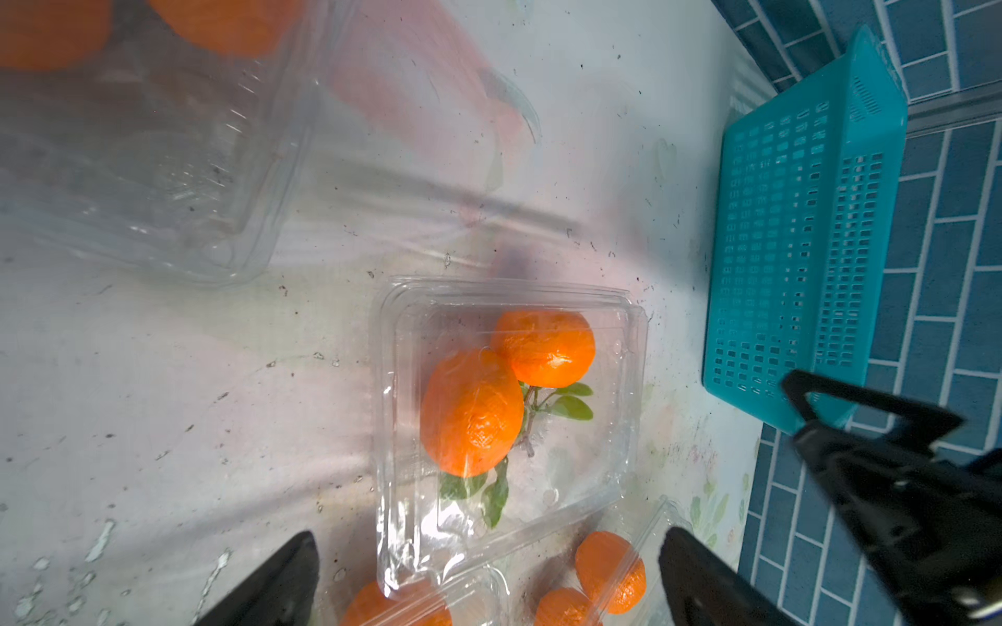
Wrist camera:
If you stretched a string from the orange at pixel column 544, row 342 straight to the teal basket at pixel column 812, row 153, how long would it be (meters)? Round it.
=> 0.32 m
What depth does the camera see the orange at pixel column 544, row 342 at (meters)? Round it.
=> 0.20 m
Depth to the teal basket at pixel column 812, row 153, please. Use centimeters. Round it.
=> 31 cm
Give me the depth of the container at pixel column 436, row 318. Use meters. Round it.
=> 0.22 m
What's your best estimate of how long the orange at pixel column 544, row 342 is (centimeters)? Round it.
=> 6 cm
